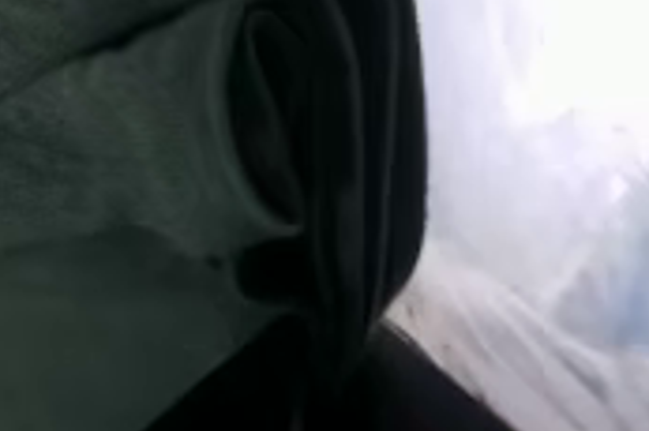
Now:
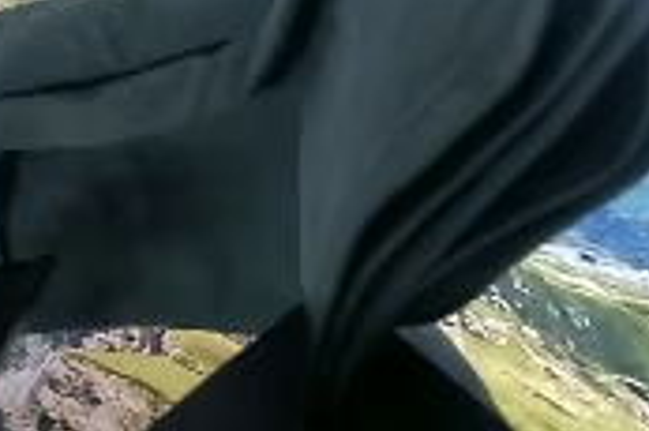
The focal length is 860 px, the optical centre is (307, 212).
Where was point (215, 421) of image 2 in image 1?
on the gripper
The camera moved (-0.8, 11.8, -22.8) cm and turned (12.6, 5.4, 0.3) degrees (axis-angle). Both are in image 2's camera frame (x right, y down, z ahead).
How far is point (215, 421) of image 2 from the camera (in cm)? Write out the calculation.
Same point in image 1: it moves with the camera, so can't triangulate
Depth ≈ 13.2 cm
